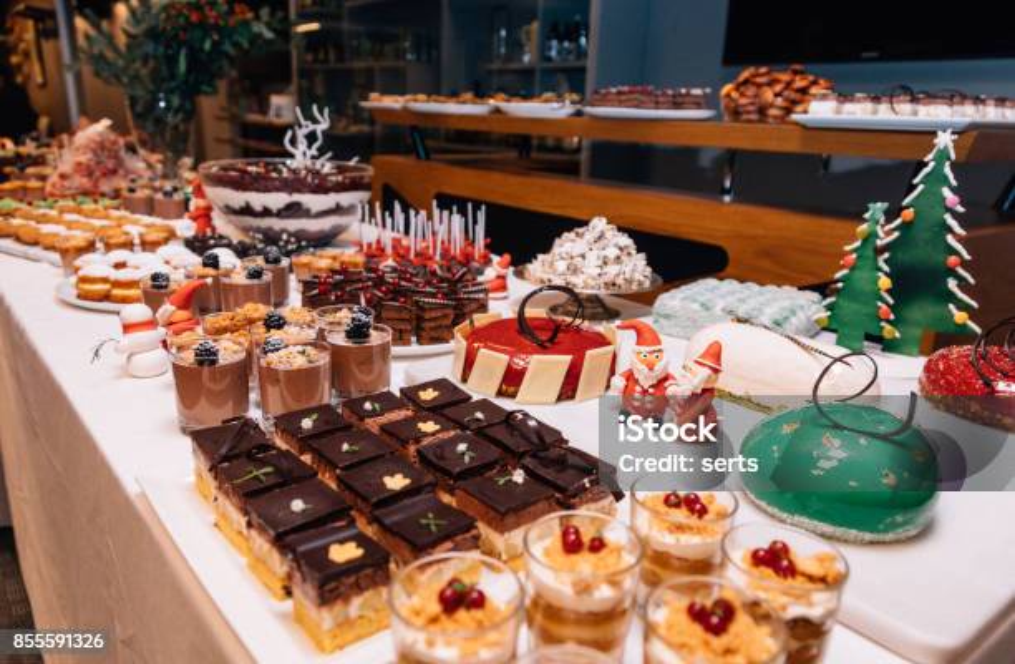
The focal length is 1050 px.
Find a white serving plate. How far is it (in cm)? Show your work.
Pixel: (647, 113)
Endpoints: (582, 112), (713, 115)
Apparent size = sqrt((713 - 582)^2 + (115 - 112)^2) = 131 px
Physical size ≈ 27.6 cm
Distance from the camera = focal length * physical size / apparent size = 1050 * 27.6 / 131 = 221.2 cm
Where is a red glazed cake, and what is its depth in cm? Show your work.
Pixel: (533, 357)
Endpoints: (455, 352), (612, 364)
Apparent size = sqrt((612 - 455)^2 + (364 - 352)^2) = 157 px
Physical size ≈ 18.4 cm
Distance from the camera = focal length * physical size / apparent size = 1050 * 18.4 / 157 = 123.1 cm
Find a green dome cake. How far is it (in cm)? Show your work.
Pixel: (843, 473)
Endpoints: (740, 450), (936, 492)
Apparent size = sqrt((936 - 740)^2 + (492 - 450)^2) = 200 px
Physical size ≈ 17.7 cm
Distance from the camera = focal length * physical size / apparent size = 1050 * 17.7 / 200 = 92.9 cm
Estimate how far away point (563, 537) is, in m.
0.801
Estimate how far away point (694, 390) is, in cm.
102.2
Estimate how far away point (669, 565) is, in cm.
83.2
